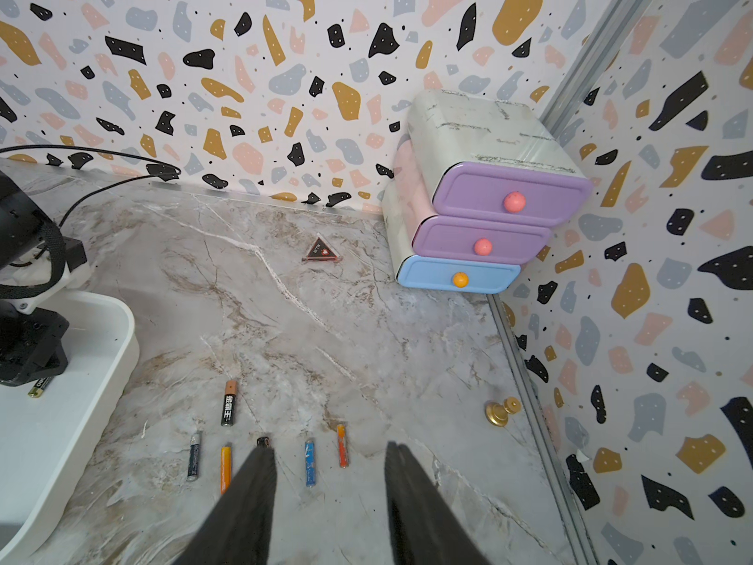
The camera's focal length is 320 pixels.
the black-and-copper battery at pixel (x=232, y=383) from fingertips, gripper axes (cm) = 12.4 left / 19.2 down / 23.4 forward
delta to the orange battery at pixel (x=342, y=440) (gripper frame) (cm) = 1.1 right / 23.6 down / 19.4 forward
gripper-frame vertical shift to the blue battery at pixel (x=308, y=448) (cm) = 23.5 down
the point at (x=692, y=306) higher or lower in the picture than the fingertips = higher
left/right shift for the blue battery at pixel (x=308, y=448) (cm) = 2.9 left
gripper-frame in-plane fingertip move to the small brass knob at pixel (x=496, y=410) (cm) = 21.5 right / 24.2 down
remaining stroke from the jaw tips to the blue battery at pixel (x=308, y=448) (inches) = 7.2
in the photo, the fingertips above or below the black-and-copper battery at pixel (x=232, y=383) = below
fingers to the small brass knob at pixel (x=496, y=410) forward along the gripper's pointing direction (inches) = 9.5
